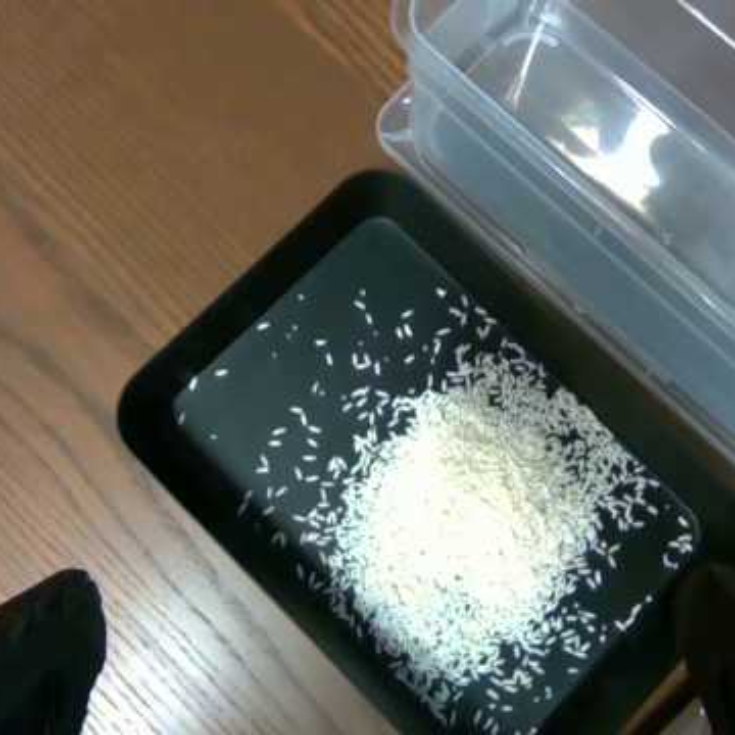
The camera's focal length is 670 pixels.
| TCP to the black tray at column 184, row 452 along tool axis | 8.4 in |
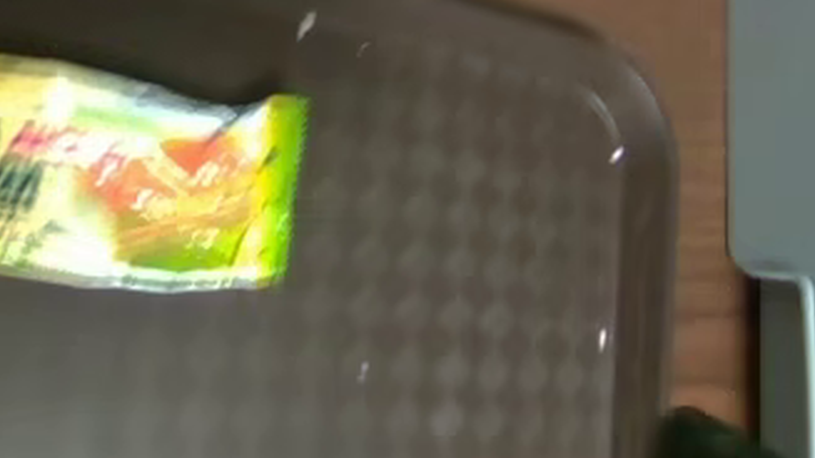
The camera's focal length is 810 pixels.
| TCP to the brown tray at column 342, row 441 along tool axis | 5.0 in |
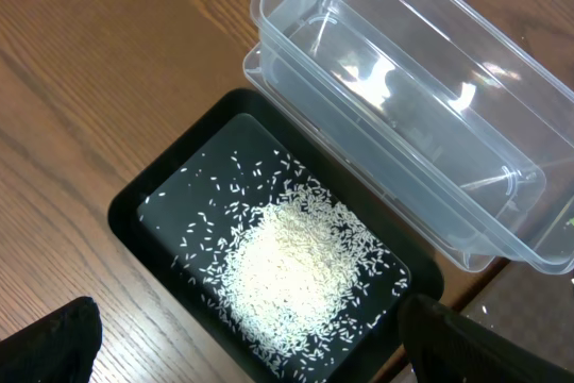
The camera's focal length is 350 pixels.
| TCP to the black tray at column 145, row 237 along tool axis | 8.3 in |
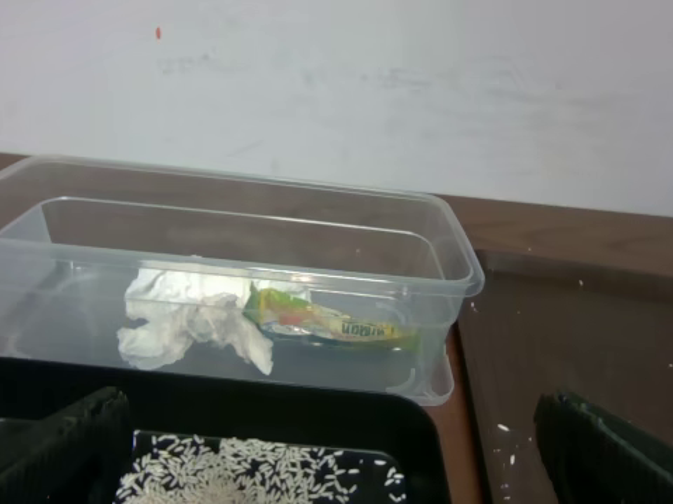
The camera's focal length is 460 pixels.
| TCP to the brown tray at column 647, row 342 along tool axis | 9.6 in |
